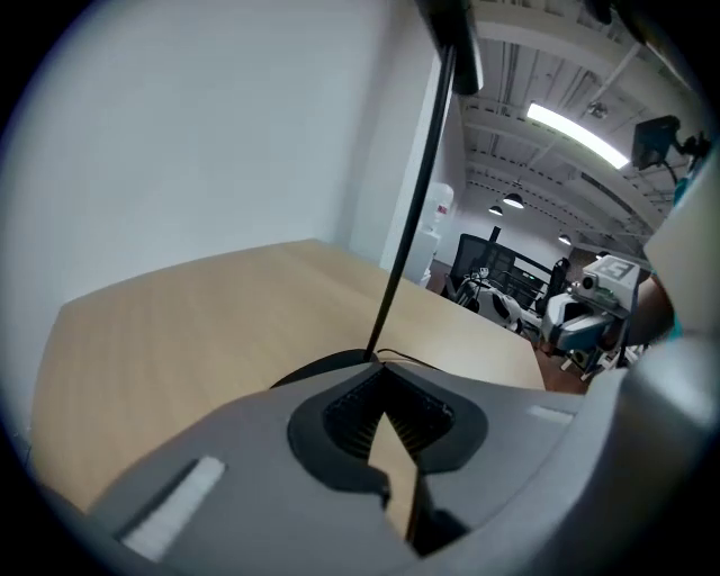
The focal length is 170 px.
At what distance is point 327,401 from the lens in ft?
0.210

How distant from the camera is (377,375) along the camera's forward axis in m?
0.091

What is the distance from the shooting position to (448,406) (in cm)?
5.6

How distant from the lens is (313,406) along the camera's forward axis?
0.060 meters

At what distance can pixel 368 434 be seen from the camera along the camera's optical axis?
8.2 cm

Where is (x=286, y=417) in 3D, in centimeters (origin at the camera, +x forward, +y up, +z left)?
(5.4, -5.3, 3.0)

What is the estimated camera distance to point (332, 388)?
74 mm

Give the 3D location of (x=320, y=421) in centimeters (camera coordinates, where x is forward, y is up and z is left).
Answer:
(5.2, -5.0, 1.5)

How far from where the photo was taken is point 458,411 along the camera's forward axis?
0.052m

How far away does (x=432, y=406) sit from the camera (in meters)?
0.062

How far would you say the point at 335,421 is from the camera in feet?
0.203

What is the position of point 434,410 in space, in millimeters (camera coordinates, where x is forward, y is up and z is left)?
(60, -54, -31)
